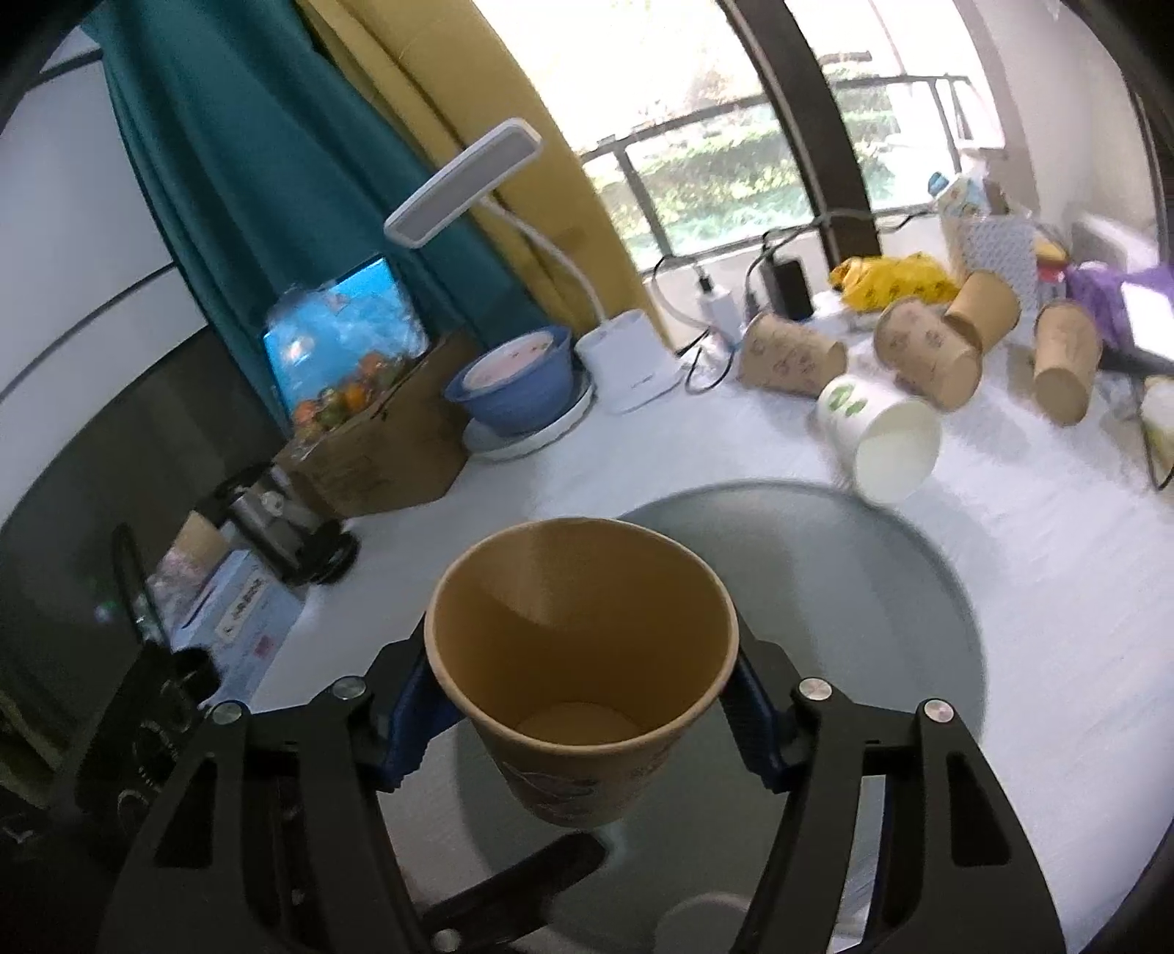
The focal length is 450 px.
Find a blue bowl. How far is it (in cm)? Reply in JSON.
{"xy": [532, 398], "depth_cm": 48.7}
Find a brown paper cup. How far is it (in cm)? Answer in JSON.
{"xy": [580, 641], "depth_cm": 14.0}
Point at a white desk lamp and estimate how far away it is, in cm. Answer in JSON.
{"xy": [625, 356], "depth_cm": 49.9}
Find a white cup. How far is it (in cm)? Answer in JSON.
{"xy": [886, 435], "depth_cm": 22.2}
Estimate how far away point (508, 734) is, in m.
0.072
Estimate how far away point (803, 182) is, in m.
0.437
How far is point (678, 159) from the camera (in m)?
1.509
